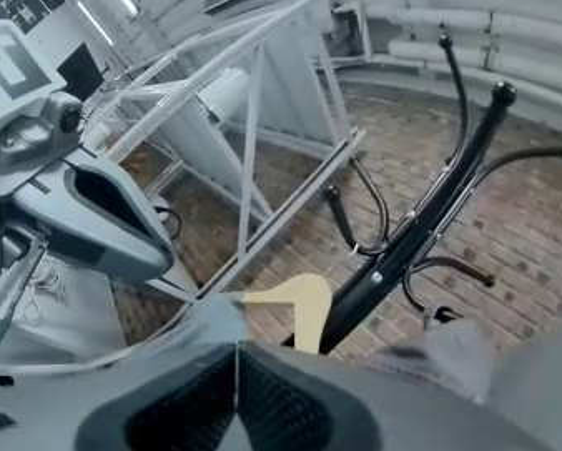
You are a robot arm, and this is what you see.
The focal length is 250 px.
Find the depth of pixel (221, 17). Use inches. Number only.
68.2
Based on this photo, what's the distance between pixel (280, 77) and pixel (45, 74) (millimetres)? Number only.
954
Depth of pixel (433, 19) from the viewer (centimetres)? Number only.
81.9
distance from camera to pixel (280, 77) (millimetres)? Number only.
911
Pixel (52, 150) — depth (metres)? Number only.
0.117
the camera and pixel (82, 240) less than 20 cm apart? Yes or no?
yes
